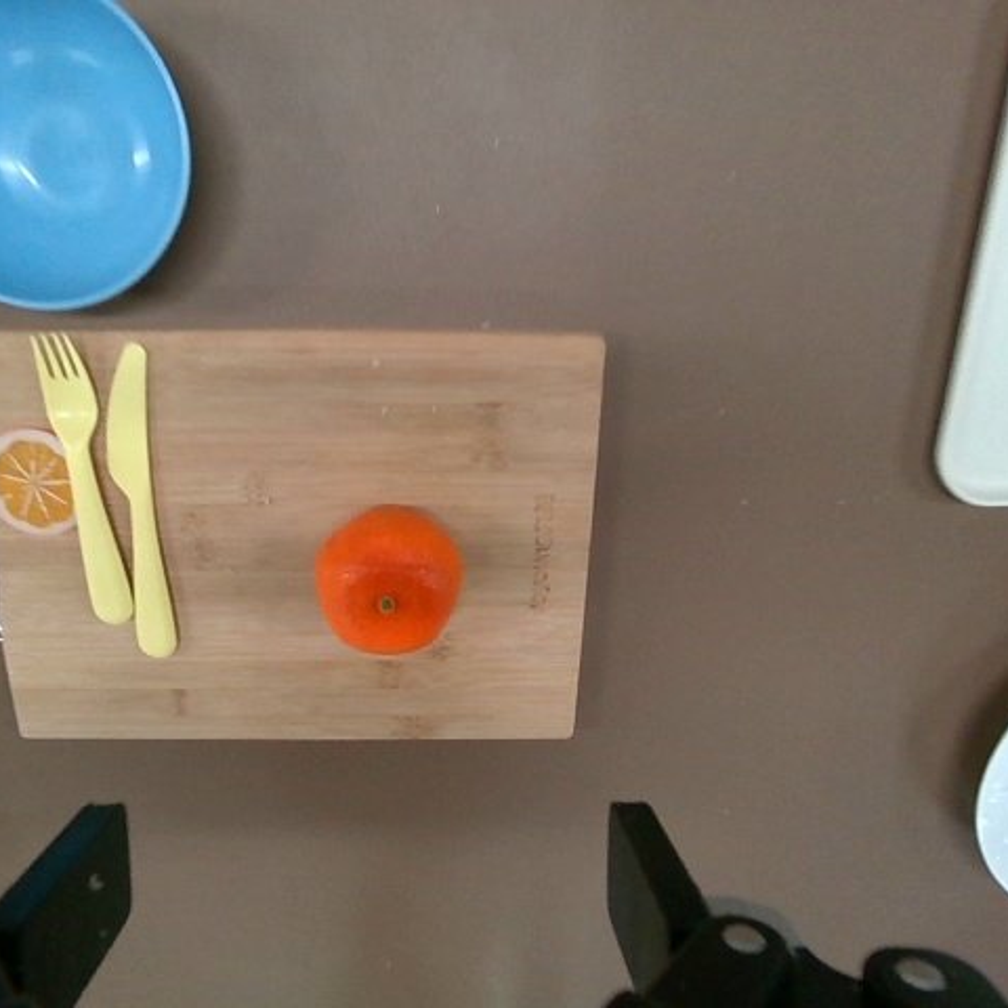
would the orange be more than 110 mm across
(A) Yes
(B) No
(B)

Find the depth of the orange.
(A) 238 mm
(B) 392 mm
(B)

